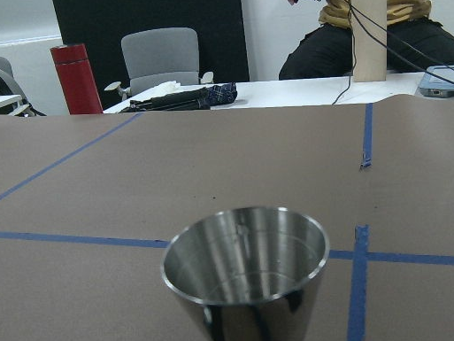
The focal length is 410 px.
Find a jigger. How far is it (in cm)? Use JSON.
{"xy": [242, 268], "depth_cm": 14.3}
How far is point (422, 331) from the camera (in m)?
0.231
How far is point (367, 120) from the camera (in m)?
0.571
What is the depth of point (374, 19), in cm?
113.5
